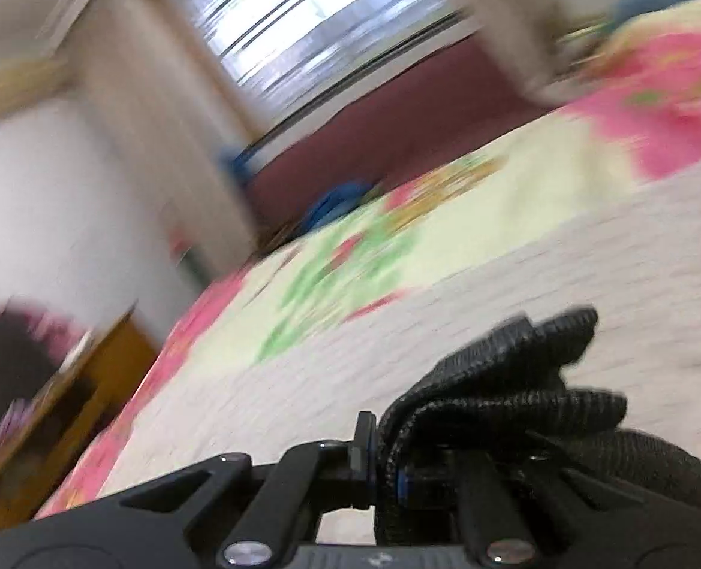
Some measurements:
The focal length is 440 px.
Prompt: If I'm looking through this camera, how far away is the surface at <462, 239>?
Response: 0.71 m

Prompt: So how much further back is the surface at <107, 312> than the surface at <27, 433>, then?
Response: 0.99 m

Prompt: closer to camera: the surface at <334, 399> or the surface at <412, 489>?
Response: the surface at <412, 489>

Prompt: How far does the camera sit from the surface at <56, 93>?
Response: 2.35 m

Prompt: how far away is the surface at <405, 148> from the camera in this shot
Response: 2.08 m

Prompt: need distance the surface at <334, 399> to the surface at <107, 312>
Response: 2.13 m

